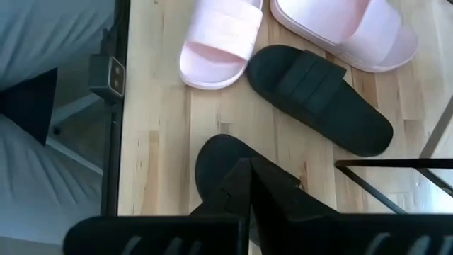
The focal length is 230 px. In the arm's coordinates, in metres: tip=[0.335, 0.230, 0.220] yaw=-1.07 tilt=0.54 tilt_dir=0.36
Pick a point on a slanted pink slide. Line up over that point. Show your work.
Slanted pink slide: pixel (221, 38)
Where the gripper would land: (225, 167)
Error right in the picture ≈ -0.011 m
Error up in the picture ≈ 0.169 m
Picture right, in the arm's axes = (cos(yaw), sin(yaw)) = (cos(-1.07), sin(-1.07)) = (0.480, -0.877)
Picture up, in the arm's axes = (-sin(yaw), cos(yaw)) = (0.877, 0.480)
Move = error right * picture right + error up * picture up = -0.011 * (0.480, -0.877) + 0.169 * (0.877, 0.480) = (0.143, 0.091) m
Goal = tip + move = (0.335, 0.230) + (0.143, 0.091) = (0.478, 0.321) m
Length of the move = sqrt(0.143^2 + 0.091^2) = 0.169 m
Lined up to begin with (within 0.02 m)? 0.169 >= 0.02, so no
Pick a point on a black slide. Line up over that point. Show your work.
Black slide: pixel (294, 78)
Where the gripper would land: (225, 167)
Error right in the picture ≈ 0.092 m
Error up in the picture ≈ 0.123 m
Picture right, in the arm's axes = (cos(yaw), sin(yaw)) = (cos(-1.07), sin(-1.07)) = (0.480, -0.877)
Picture up, in the arm's axes = (-sin(yaw), cos(yaw)) = (0.877, 0.480)
Move = error right * picture right + error up * picture up = 0.092 * (0.480, -0.877) + 0.123 * (0.877, 0.480) = (0.152, -0.022) m
Goal = tip + move = (0.335, 0.230) + (0.152, -0.022) = (0.487, 0.208) m
Length of the move = sqrt(0.152^2 + (-0.022)^2) = 0.154 m
Lined up to begin with (within 0.02 m)? 0.154 >= 0.02, so no
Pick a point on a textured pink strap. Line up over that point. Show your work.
Textured pink strap: pixel (225, 23)
Where the gripper would land: (225, 167)
Error right in the picture ≈ -0.006 m
Error up in the picture ≈ 0.187 m
Picture right, in the arm's axes = (cos(yaw), sin(yaw)) = (cos(-1.07), sin(-1.07)) = (0.480, -0.877)
Picture up, in the arm's axes = (-sin(yaw), cos(yaw)) = (0.877, 0.480)
Move = error right * picture right + error up * picture up = -0.006 * (0.480, -0.877) + 0.187 * (0.877, 0.480) = (0.161, 0.095) m
Goal = tip + move = (0.335, 0.230) + (0.161, 0.095) = (0.496, 0.325) m
Length of the move = sqrt(0.161^2 + 0.095^2) = 0.187 m
Lined up to begin with (within 0.02 m)? 0.187 >= 0.02, so no
